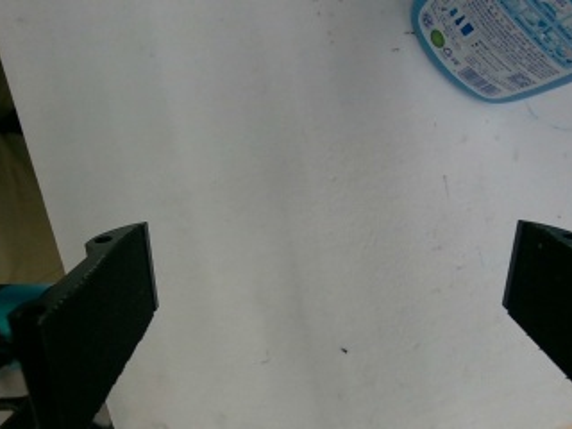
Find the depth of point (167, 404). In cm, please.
23.7 centimeters
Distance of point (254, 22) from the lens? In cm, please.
22.8 centimeters
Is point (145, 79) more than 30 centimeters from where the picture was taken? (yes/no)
no
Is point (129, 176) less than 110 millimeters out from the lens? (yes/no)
no
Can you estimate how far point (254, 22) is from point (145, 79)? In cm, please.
7.2 centimeters
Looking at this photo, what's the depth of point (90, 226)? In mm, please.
227 millimeters
